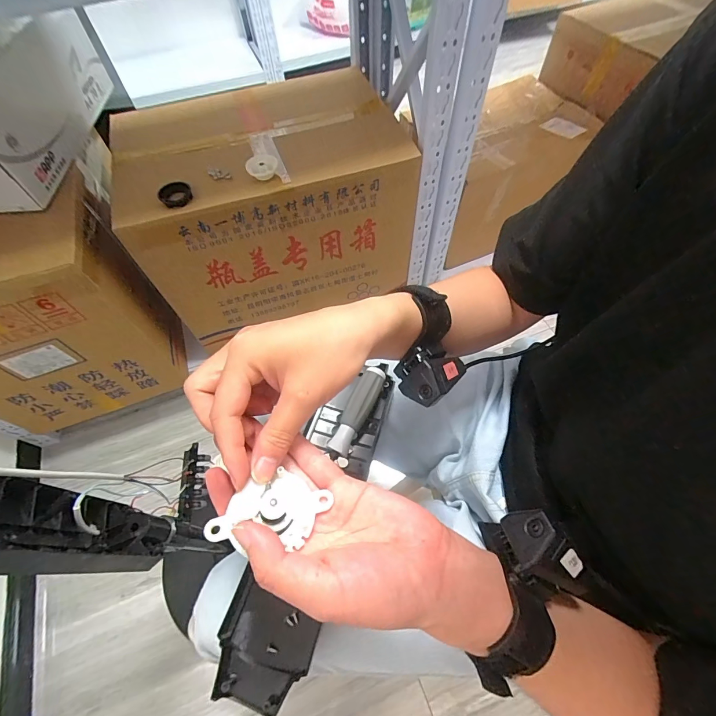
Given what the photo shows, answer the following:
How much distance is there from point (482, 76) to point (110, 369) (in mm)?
970

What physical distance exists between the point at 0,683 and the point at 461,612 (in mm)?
1108

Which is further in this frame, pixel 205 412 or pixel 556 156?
pixel 556 156

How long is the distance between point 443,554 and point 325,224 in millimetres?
694

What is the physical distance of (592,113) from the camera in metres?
0.96

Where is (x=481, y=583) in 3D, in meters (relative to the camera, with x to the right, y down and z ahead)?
(0.071, 0.129, 0.209)

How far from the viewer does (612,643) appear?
0.831ft

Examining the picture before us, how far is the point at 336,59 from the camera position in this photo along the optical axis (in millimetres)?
2239

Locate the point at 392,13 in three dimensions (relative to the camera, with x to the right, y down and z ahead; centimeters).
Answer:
(7.1, -71.1, 75.1)

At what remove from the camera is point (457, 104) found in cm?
63.6

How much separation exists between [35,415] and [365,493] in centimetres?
103.9

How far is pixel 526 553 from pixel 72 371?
959 millimetres

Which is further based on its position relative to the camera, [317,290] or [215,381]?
[317,290]

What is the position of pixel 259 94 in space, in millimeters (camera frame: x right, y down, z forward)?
(-228, -610, 843)

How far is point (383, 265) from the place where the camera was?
92.8 centimetres

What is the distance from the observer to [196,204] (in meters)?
0.65

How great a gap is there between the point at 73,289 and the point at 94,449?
638 millimetres

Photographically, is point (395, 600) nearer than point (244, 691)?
Yes

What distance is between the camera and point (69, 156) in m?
0.77

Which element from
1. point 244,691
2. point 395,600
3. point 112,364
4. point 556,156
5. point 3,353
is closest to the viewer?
point 395,600

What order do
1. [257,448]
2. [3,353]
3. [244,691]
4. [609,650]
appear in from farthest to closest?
1. [3,353]
2. [244,691]
3. [609,650]
4. [257,448]

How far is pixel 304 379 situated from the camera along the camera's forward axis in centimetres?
21.1

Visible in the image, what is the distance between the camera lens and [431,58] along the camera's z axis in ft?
1.86
